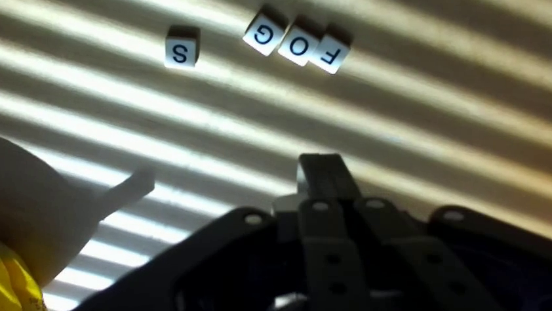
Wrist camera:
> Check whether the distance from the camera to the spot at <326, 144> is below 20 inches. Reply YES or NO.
YES
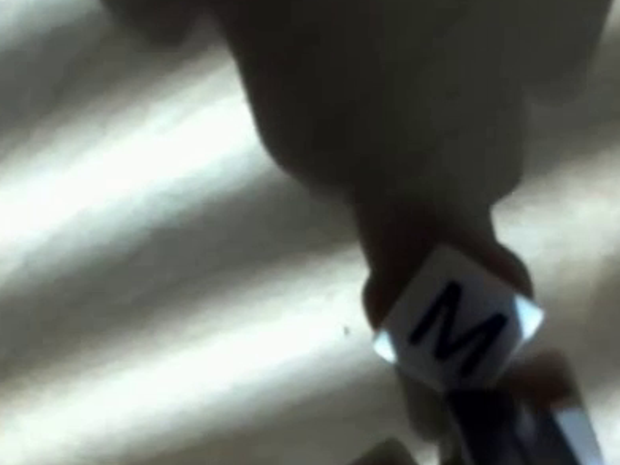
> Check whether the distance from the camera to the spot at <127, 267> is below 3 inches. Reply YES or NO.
NO
